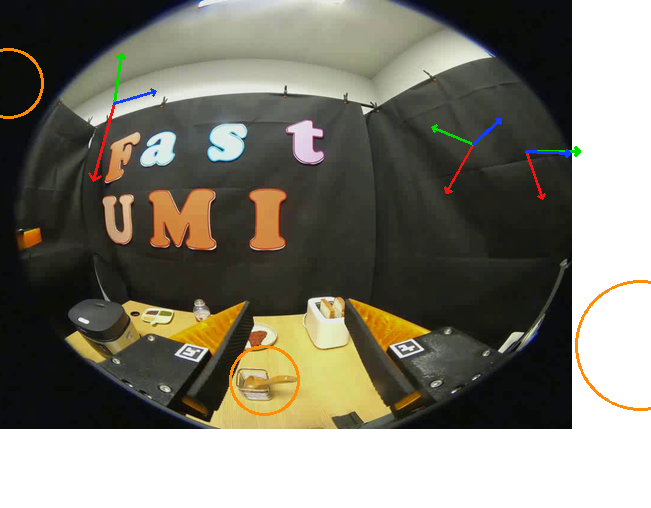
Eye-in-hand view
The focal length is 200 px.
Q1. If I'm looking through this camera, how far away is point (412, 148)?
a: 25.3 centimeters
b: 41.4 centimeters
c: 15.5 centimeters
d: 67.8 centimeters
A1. d

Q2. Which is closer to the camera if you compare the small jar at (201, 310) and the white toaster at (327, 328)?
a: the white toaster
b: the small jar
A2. a

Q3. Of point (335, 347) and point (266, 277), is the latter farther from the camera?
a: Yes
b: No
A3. a

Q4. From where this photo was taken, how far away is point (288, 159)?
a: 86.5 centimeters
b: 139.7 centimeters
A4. a

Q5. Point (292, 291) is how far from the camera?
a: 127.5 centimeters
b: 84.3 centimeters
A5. b

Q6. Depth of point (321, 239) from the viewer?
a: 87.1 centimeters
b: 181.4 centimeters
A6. a

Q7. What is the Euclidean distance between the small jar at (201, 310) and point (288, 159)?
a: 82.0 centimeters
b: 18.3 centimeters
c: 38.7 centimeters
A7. a

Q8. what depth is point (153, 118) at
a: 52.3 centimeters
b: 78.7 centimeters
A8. b

